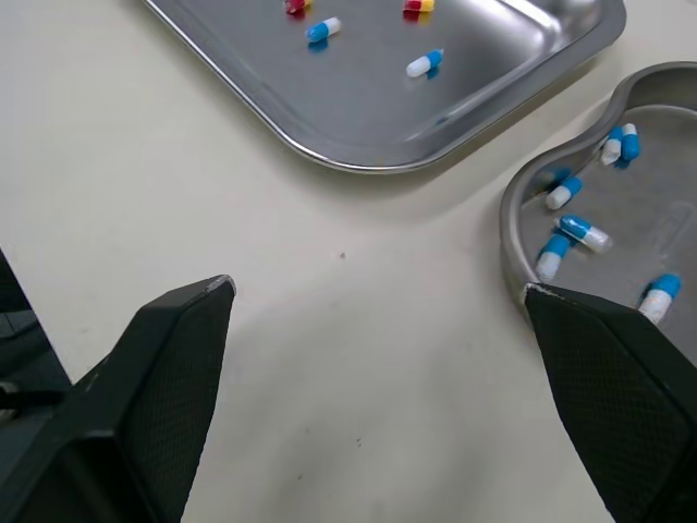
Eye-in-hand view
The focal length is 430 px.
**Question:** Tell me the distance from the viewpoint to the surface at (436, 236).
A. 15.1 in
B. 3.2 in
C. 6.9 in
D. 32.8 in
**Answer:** C

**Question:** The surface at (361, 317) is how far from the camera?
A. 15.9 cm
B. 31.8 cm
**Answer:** A

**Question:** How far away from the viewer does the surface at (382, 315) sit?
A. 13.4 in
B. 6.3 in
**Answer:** B

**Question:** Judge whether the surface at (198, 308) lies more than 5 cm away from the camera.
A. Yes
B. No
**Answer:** A

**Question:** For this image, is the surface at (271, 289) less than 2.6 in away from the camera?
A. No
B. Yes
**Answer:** A

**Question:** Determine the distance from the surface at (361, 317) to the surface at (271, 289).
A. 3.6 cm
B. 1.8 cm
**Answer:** A

